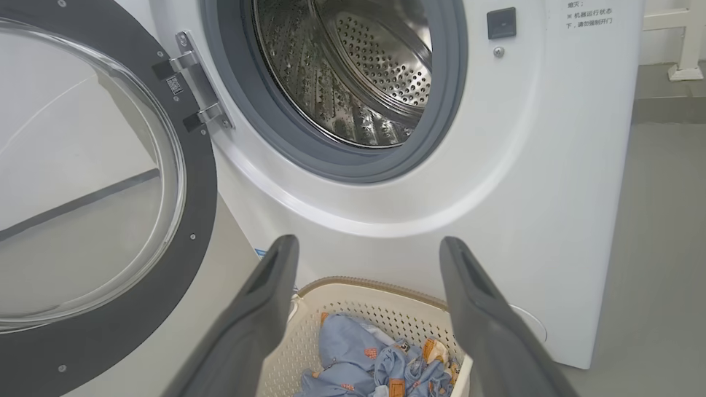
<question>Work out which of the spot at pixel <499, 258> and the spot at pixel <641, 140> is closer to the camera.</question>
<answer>The spot at pixel <499, 258></answer>
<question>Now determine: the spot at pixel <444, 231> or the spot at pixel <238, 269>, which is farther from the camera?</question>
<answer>The spot at pixel <238, 269></answer>
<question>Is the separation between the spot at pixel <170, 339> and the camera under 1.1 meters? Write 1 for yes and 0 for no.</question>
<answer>1</answer>
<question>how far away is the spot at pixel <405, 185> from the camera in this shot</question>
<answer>0.438 meters</answer>
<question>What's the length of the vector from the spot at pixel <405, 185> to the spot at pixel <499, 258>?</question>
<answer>0.136 meters</answer>
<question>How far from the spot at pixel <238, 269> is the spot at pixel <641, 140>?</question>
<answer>0.992 meters</answer>
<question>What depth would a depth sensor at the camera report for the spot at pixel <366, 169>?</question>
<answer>0.454 meters</answer>
